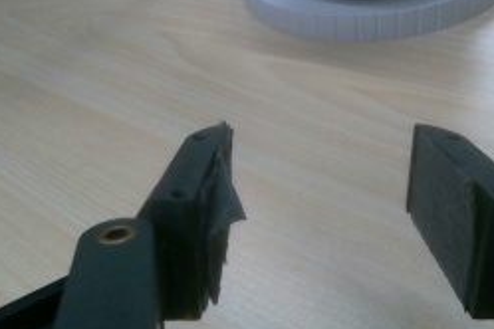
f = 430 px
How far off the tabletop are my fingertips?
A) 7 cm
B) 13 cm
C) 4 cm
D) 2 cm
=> C
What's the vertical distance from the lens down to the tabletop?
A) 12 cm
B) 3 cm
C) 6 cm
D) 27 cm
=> A
